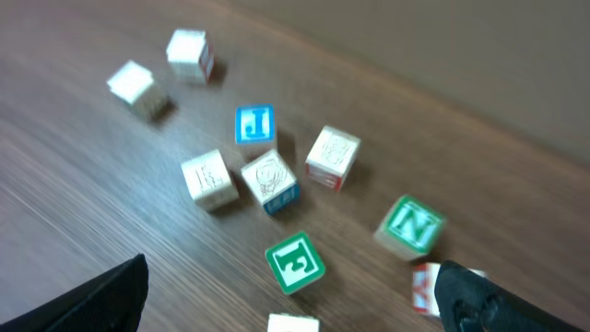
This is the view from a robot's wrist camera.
Of the gripper's left or right sides in the wrist camera view, which one has the pale whitish wooden letter cube located at x=212, y=189?
[a] right
[b] left
b
In the camera image, if the gripper moves a little to the left, is it moving away from or toward the pale whitish wooden letter cube located at x=212, y=189?
[a] toward
[b] away from
a
